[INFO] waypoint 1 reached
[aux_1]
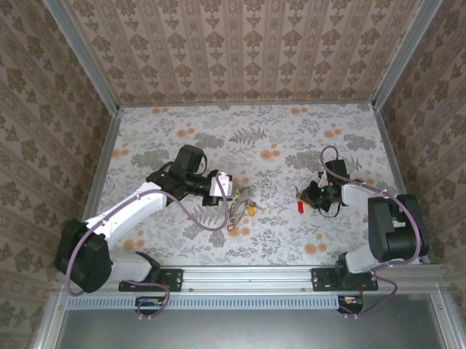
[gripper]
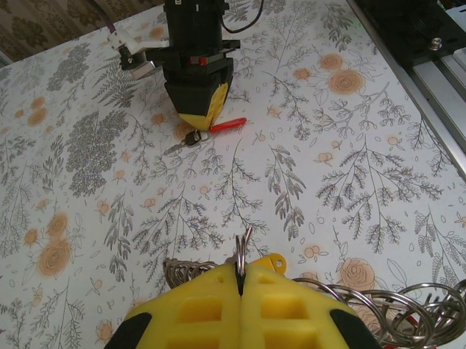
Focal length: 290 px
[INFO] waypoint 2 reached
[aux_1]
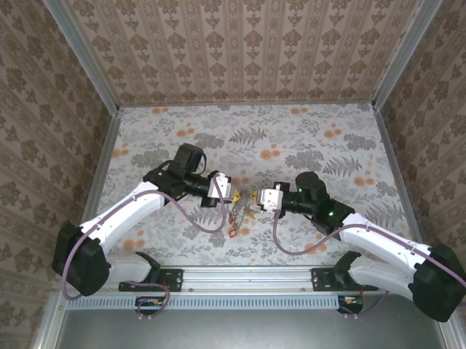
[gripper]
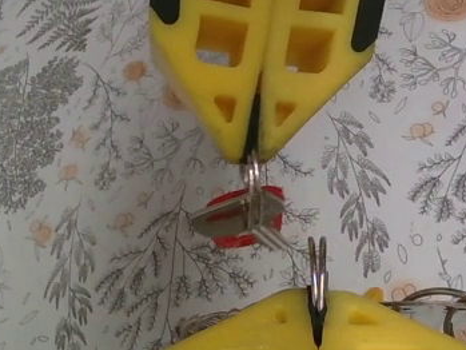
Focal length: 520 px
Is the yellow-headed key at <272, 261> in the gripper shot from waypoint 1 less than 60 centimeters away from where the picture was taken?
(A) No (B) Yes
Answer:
(B)
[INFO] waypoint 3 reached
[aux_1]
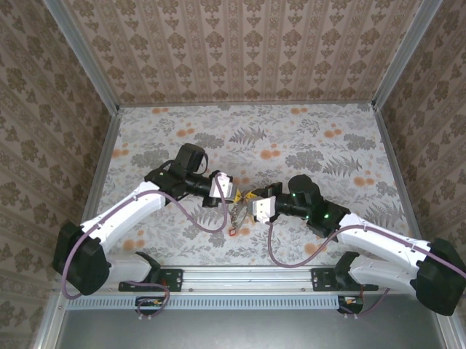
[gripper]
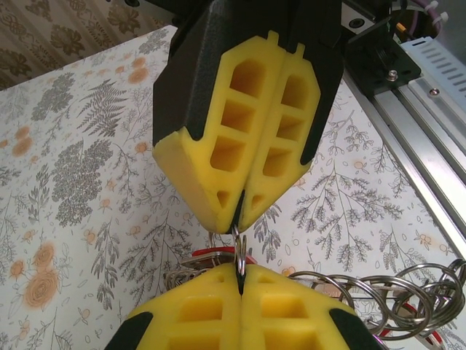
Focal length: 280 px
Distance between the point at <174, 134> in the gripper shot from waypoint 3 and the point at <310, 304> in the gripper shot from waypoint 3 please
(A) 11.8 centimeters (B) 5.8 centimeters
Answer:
(B)
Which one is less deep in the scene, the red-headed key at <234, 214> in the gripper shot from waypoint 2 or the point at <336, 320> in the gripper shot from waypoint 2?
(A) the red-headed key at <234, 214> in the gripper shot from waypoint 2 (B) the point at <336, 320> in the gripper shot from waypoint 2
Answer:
(B)
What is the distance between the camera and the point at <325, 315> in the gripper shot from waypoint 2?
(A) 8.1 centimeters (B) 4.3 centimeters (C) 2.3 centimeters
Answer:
(A)
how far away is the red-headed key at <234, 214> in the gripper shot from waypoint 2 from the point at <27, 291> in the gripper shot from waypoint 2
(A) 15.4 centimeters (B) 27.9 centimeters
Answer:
(B)
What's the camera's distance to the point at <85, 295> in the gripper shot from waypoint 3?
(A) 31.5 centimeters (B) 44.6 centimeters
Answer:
(A)
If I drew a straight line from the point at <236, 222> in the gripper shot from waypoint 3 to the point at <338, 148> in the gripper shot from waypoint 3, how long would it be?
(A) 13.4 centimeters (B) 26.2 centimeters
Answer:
(B)
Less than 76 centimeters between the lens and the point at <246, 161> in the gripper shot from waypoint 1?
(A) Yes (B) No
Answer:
(A)
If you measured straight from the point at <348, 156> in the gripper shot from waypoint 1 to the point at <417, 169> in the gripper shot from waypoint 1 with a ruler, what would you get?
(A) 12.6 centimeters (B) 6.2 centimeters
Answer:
(B)
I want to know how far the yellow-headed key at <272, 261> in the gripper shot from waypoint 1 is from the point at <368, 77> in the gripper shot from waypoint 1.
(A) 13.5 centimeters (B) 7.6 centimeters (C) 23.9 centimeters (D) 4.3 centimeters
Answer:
(C)
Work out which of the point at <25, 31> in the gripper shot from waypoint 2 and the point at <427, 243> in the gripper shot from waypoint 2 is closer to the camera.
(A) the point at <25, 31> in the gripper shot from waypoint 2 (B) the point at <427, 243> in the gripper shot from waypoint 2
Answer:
(B)
